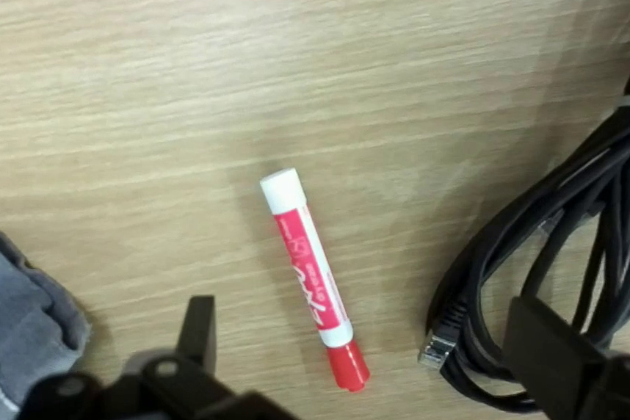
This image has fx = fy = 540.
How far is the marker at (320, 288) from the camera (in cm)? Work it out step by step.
Real size ≈ 12.2 cm
Opposite edges: (276, 173), (359, 390)
Size in pixels = sqrt((359 - 276)^2 + (390 - 173)^2) = 232 px
Depth = focal length * real size / size in pixels = 540 * 12.2 / 232 = 28.4 cm
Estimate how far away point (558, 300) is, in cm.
27.8
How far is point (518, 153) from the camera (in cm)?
26.0
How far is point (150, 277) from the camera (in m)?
0.284
